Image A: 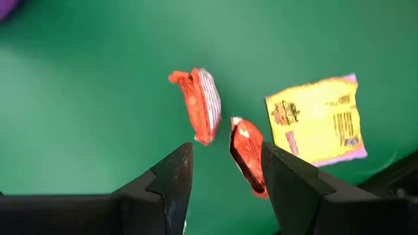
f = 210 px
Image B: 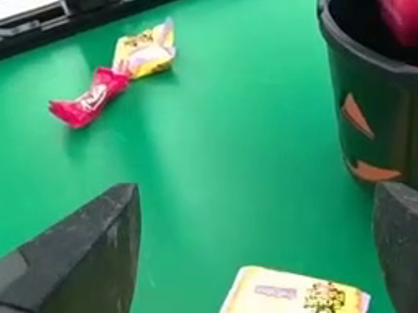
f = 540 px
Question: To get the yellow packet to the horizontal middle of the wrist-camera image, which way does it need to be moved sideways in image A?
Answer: Left.

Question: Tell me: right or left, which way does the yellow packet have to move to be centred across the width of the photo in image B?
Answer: Right.

